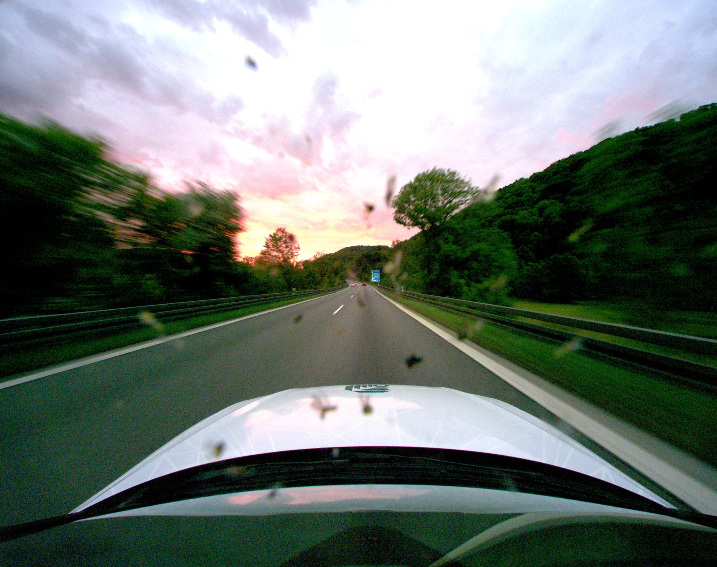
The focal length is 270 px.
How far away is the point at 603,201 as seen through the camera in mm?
11004

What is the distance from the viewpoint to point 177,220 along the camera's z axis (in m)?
16.2

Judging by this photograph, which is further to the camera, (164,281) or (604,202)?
(164,281)

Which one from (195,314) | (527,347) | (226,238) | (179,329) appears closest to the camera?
(527,347)

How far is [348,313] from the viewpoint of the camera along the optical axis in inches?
552

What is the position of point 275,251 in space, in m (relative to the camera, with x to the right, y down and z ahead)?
(-13.71, -5.23, 44.82)

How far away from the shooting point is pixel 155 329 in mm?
8273

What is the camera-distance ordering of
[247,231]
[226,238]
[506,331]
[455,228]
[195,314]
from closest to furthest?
[506,331], [195,314], [226,238], [247,231], [455,228]

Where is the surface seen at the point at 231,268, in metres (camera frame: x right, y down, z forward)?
(-9.67, -1.12, 20.86)

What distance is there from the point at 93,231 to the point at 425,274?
34.5 m

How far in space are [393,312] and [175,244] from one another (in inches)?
462

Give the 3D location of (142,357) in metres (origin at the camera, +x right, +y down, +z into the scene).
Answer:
(-4.64, 1.56, 5.89)

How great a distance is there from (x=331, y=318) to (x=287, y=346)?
219 inches

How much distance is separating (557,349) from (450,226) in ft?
94.9

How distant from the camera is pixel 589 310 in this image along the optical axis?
40.8 feet

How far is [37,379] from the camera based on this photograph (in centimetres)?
455

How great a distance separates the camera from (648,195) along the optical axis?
924cm

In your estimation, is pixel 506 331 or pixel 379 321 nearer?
pixel 506 331

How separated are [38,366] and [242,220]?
14994mm

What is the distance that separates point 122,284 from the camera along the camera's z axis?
1070 centimetres

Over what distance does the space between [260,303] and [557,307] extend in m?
82.2

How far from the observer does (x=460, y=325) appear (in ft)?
28.2

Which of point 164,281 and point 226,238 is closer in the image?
point 164,281
